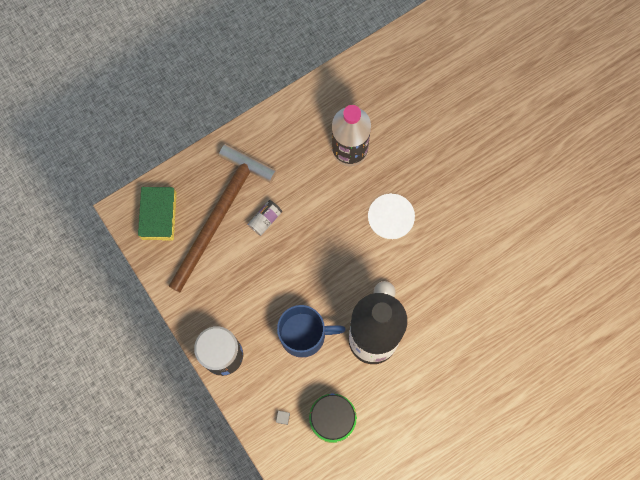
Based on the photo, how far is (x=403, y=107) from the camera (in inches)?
70.98

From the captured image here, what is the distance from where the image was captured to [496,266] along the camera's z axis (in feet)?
5.669

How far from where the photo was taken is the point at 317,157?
5.844ft

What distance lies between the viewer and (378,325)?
1418mm

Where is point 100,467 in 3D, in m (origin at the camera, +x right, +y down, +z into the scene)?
(-0.541, 0.561, 2.321)

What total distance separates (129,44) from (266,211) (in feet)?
3.535

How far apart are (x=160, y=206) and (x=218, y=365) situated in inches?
13.12

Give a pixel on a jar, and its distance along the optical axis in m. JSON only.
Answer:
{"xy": [332, 418], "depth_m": 1.573}

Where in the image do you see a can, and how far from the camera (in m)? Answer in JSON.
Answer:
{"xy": [218, 351], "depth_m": 1.587}

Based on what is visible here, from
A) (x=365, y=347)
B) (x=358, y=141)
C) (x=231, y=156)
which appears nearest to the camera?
(x=365, y=347)

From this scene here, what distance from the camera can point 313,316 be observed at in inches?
66.91

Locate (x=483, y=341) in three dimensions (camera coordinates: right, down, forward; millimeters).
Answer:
(294, 183, 1696)

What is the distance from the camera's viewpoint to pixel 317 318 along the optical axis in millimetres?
1684

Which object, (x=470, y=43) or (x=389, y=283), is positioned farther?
(x=470, y=43)

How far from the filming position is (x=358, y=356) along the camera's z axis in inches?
65.02

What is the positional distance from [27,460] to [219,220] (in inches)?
38.97

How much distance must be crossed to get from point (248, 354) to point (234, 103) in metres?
1.029

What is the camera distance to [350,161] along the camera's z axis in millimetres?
1747
